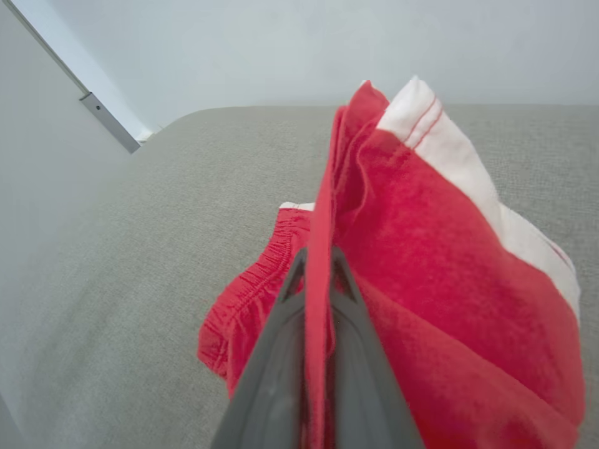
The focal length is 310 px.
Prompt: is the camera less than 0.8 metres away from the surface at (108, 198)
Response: Yes

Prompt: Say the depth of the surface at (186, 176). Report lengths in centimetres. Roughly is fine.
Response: 45 centimetres

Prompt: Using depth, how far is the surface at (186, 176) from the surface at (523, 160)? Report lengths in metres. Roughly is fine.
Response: 0.40 metres

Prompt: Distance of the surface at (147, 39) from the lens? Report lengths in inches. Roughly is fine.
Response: 30 inches

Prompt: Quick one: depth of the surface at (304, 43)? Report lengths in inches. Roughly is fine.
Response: 21 inches

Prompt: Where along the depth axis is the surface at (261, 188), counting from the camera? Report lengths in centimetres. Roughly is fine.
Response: 34 centimetres

